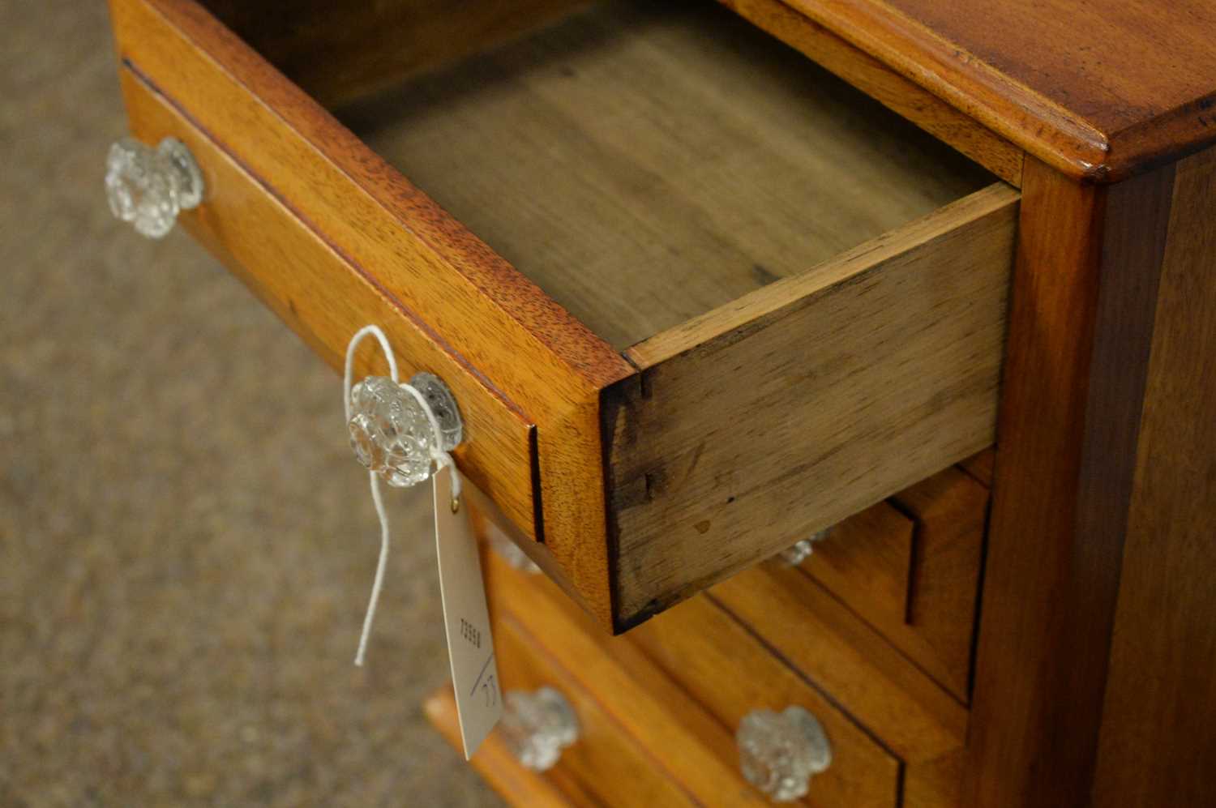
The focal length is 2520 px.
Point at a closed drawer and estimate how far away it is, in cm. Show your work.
Location: (692, 694)
Endpoints: (488, 588), (897, 796)
Span in pixels = sqrt((897 - 488)^2 + (796 - 588)^2) = 459 px
Actual span ≈ 16.9 cm
Depth = focal length * actual span / span in pixels = 2520 * 16.9 / 459 = 92.8 cm
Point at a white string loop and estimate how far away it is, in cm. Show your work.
Location: (374, 476)
Endpoints: (361, 666), (378, 326)
Span in pixels = sqrt((378 - 361)^2 + (666 - 326)^2) = 340 px
Actual span ≈ 9.5 cm
Depth = focal length * actual span / span in pixels = 2520 * 9.5 / 340 = 70.4 cm
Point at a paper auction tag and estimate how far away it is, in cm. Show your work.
Location: (466, 618)
Endpoints: (444, 468), (476, 750)
Span in pixels = sqrt((476 - 444)^2 + (750 - 468)^2) = 284 px
Actual span ≈ 8.4 cm
Depth = focal length * actual span / span in pixels = 2520 * 8.4 / 284 = 74.5 cm
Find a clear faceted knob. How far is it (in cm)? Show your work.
Location: (401, 426)
Endpoints: (350, 440), (459, 412)
Span in pixels = sqrt((459 - 350)^2 + (440 - 412)^2) = 113 px
Actual span ≈ 3.1 cm
Depth = focal length * actual span / span in pixels = 2520 * 3.1 / 113 = 69.1 cm
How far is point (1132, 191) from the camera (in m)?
0.67
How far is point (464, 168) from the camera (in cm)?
81.1
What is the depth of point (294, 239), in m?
0.75
